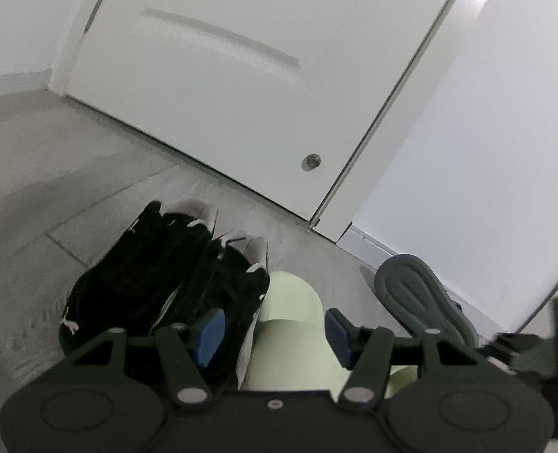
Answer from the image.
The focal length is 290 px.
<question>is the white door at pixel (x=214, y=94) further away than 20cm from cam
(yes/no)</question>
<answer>yes</answer>
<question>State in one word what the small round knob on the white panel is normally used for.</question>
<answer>Opening</answer>
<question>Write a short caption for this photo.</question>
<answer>Footwear on a grey floor by a white door</answer>
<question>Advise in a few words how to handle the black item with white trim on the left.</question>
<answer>Grip its edge gently and lift</answer>
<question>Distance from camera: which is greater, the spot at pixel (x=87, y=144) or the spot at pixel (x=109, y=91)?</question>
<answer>the spot at pixel (x=109, y=91)</answer>
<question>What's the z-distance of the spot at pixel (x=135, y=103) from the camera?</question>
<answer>approximately 56.1cm</answer>
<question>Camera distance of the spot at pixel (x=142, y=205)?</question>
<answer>approximately 39.5cm</answer>
